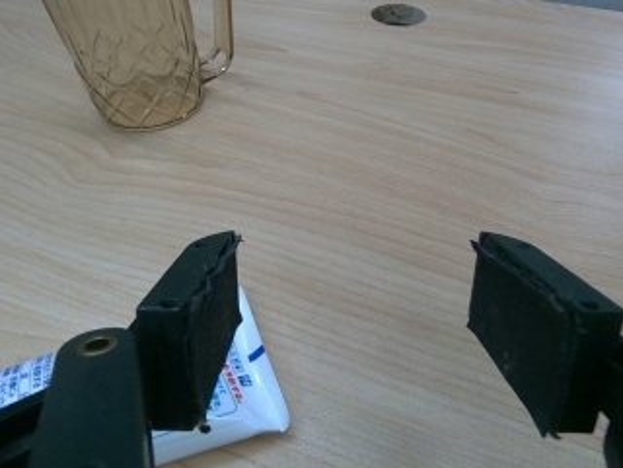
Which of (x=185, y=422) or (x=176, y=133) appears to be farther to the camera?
(x=176, y=133)

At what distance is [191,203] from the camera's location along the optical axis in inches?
8.87

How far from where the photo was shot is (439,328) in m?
0.174

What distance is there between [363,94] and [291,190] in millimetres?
106

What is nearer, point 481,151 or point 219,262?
point 219,262

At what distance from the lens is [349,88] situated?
0.977ft

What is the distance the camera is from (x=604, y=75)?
30.6 cm

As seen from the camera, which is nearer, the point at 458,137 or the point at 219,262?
the point at 219,262

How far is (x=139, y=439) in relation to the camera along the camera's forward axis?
0.051 m

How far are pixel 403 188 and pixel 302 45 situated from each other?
0.179 metres

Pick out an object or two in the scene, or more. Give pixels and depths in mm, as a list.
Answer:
- tube [257,385]: 152 mm

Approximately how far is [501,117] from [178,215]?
0.689 feet

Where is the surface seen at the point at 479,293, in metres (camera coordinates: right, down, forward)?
(0.039, 0.014, 0.097)

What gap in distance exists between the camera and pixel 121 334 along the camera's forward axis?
7.1 cm

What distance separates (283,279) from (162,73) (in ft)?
0.497

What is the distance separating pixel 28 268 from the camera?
0.653 feet

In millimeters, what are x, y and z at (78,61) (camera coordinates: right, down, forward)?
(-133, -99, 243)

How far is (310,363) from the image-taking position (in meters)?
0.166
